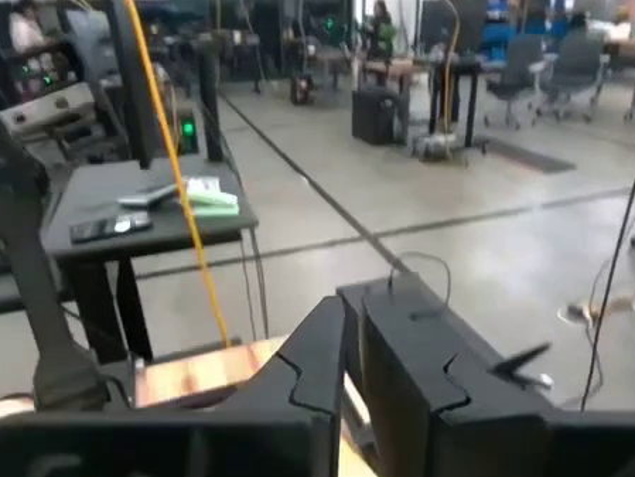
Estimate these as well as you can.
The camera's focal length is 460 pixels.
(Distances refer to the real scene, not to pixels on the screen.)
Q1. Checking: how far is the spot at (x=345, y=36) from the spot at (x=593, y=241)? Use a full sentence.
A1. The vector from the spot at (x=345, y=36) to the spot at (x=593, y=241) has a length of 3.76 m.

Q2. Find the depth of the spot at (x=345, y=36). Use a full sentence.
A2. The spot at (x=345, y=36) sits 5.48 m from the camera.

Q3. Checking: how far is the spot at (x=376, y=29) from my camera right now? Use a full sentence.
A3. Along the camera's viewing axis, the spot at (x=376, y=29) is 4.92 m out.

Q4. What's the depth of the spot at (x=631, y=398) in this frame? Use a full sentence.
A4. The camera sees the spot at (x=631, y=398) at a depth of 1.82 m.

Q5. How far is the spot at (x=38, y=334) away from the spot at (x=509, y=254)? Use a full sentence.
A5. The estimated distance from the spot at (x=509, y=254) to the spot at (x=38, y=334) is 2.84 m.

Q6. Which of these is closer to the viewer: the spot at (x=593, y=241) or the spot at (x=38, y=334)? Use a full sentence.
A6. Of the spot at (x=593, y=241) and the spot at (x=38, y=334), the shallower in depth is the spot at (x=38, y=334).

Q7. How much distance lies between the spot at (x=323, y=57) and the spot at (x=631, y=398), point to point? Use a full sentence.
A7. A string stretched from the spot at (x=323, y=57) to the spot at (x=631, y=398) would measure 4.73 m.

